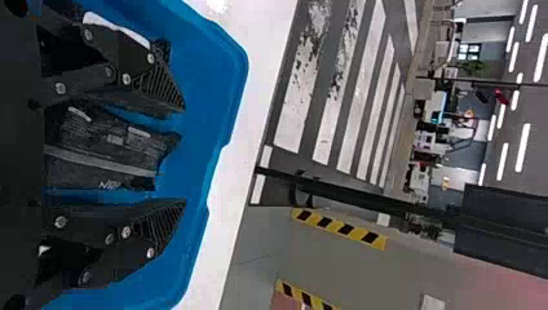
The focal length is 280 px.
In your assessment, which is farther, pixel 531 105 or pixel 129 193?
pixel 531 105

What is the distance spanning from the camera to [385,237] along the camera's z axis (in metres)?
2.054

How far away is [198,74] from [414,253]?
2.061 meters

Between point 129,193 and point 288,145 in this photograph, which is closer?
point 129,193

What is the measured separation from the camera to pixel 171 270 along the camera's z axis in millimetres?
327

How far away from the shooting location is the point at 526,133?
663.2 cm

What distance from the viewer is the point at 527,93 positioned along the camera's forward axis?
7260mm

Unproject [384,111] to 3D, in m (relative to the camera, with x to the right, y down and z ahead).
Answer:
(1.821, -0.722, 4.809)

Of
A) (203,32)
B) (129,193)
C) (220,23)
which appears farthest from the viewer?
(220,23)

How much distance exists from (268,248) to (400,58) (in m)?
4.492

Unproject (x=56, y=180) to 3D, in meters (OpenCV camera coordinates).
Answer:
(-0.190, 0.023, 0.238)

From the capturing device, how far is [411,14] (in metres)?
5.310

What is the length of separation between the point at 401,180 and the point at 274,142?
19.243 feet

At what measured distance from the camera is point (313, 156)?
2.653 meters

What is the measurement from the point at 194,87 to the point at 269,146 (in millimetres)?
1607

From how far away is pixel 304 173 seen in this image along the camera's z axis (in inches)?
98.02

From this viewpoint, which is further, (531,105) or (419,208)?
(531,105)

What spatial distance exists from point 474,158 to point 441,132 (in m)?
3.236

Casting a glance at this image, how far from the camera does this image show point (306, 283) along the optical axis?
226.8 centimetres

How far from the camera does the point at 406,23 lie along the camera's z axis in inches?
199.64

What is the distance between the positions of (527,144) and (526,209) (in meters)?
7.043

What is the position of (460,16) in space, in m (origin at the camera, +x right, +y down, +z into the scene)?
(7.223, -5.462, 11.016)

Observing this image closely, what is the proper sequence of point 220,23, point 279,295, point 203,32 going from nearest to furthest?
point 203,32 < point 220,23 < point 279,295
